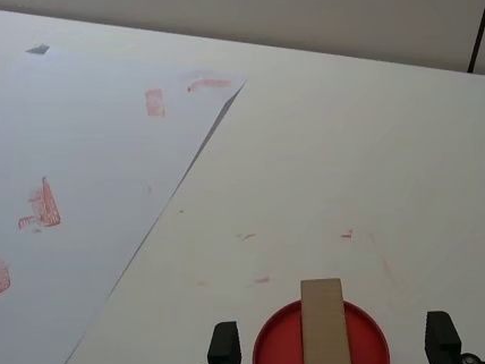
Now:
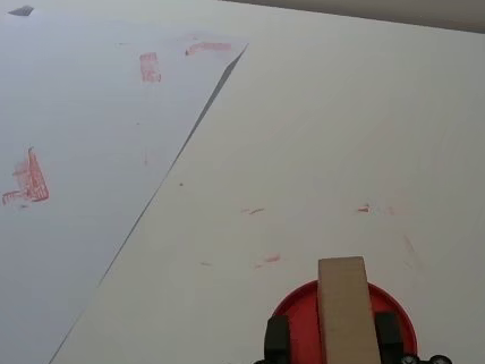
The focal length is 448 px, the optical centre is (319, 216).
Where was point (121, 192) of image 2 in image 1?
[127, 218]
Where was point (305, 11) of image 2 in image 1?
[299, 51]
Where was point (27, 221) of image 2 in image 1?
[41, 244]
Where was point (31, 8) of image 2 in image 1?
[47, 47]
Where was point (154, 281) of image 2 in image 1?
[155, 300]
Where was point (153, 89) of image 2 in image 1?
[157, 122]
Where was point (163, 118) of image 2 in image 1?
[166, 150]
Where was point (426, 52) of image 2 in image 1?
[410, 90]
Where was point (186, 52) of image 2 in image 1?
[188, 89]
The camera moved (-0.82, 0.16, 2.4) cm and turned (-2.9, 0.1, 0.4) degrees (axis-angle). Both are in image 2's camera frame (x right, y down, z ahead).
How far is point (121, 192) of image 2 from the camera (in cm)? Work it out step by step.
In image 1: (127, 218)
Lens distortion: small
With the camera's turn undone = (127, 218) rotated by (2.9, -0.1, -0.4) degrees = (126, 197)
Parallax in x = 126 - 121 = 5 px, too small to triangulate
Depth ≈ 25.3 cm
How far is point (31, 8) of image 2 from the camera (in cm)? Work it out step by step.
In image 1: (47, 47)
Lens distortion: small
With the camera's turn undone = (47, 47) rotated by (2.9, -0.1, -0.4) degrees = (39, 22)
Parallax in y = 22 - 8 = 14 px
Pixels from centre = 22 - 216 = -194 px
Depth = (focal length * move down - pixels from centre * move ahead) / parallax = (448 * 0.16 - (-194) * 2.4) / 14 = (71.68 - (-465.6)) / 14 = 537.28 / 14 = 38.4 cm
